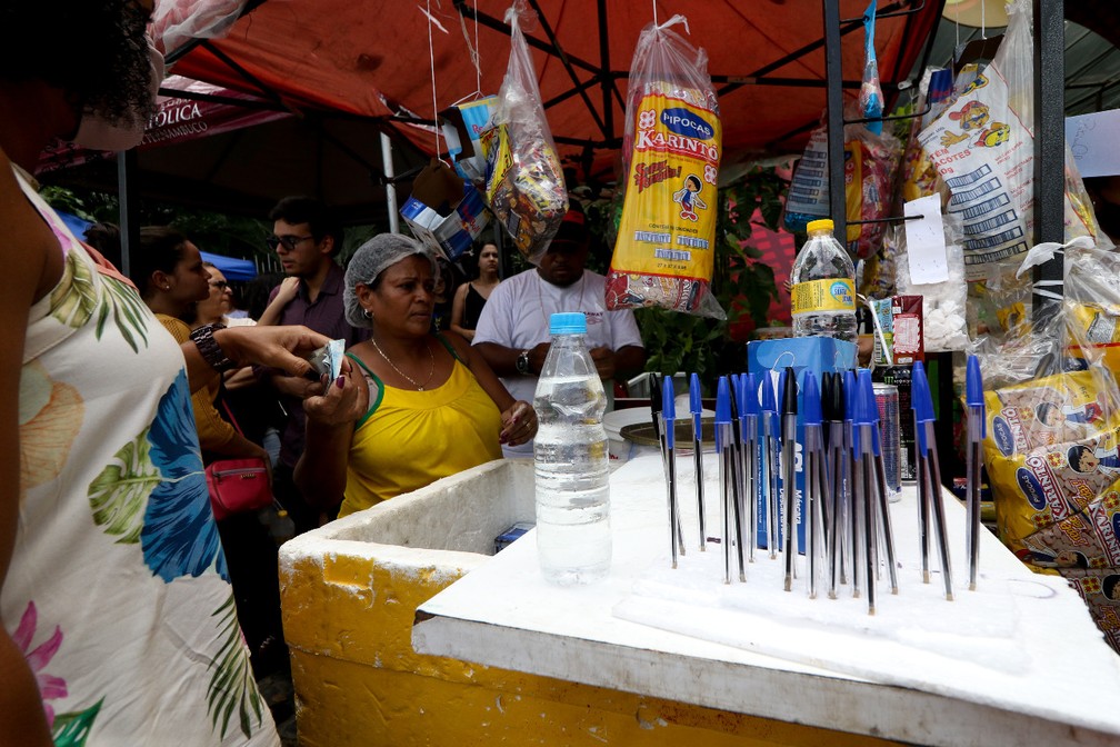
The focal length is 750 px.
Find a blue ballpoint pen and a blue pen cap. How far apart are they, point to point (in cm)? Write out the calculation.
Blue ballpoint pen: pixel (866, 485), depth ≈ 45.5 cm
Blue pen cap: pixel (921, 405), depth ≈ 44.9 cm
Offset across the image ≈ 5.8 cm
Depth offset = 45.5 - 44.9 = 0.6 cm
Distance = sqrt(offset across the image^2 + depth offset^2) = sqrt(5.8^2 + 0.6^2) = 5.8 cm
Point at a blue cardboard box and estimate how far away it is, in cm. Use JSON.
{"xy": [801, 364], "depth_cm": 61.7}
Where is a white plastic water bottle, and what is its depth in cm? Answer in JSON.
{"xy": [571, 460], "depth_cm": 56.4}
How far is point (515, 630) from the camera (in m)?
0.47
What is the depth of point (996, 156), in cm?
91.9
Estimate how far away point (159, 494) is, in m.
0.51
